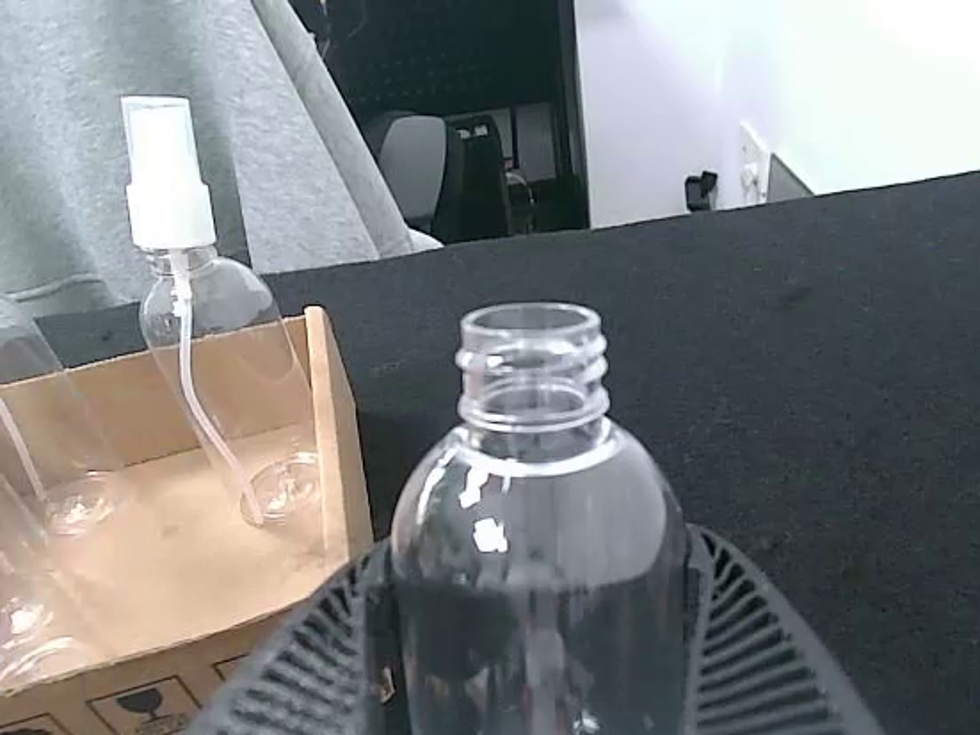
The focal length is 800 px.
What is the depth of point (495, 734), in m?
0.112
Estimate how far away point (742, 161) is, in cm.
108.1
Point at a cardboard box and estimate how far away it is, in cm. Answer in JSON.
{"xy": [175, 586], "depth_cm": 27.5}
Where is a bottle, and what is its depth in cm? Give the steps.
Position in the image: (539, 541)
Opposite edges: (395, 579), (682, 579)
Apparent size = 682 - 395 = 287 px
True size ≈ 4.0 cm
Distance from the camera = focal length · true size / apparent size = 800 · 4.0 / 287 = 11.1 cm
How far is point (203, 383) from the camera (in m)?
0.262
